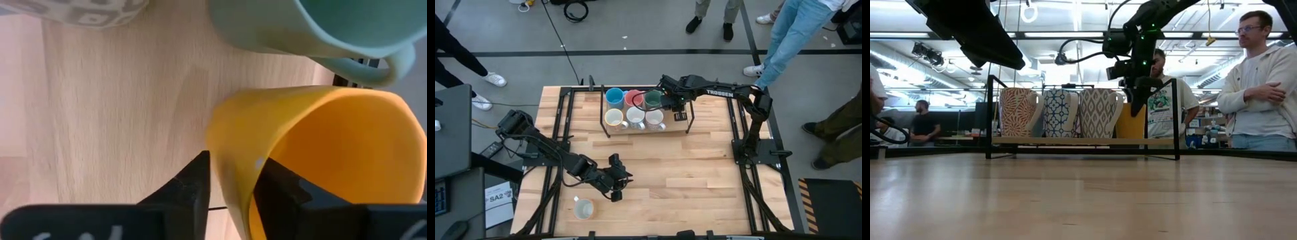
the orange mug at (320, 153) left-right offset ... right 6.1 centimeters
